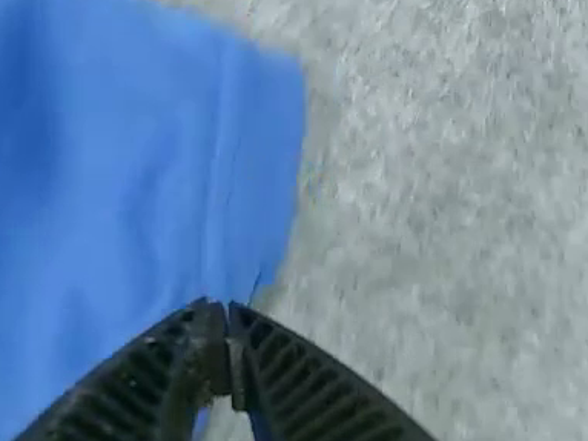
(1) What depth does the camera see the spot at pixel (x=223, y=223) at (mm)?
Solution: 174 millimetres
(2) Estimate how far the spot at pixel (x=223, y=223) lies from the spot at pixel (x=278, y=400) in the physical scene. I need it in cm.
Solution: 7.5 centimetres
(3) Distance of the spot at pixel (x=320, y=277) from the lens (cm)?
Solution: 20.0 centimetres
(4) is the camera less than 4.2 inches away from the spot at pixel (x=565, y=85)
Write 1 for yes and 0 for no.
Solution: 0
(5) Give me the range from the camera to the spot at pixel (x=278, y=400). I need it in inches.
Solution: 4.1 inches
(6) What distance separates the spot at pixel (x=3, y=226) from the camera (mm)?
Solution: 161 millimetres
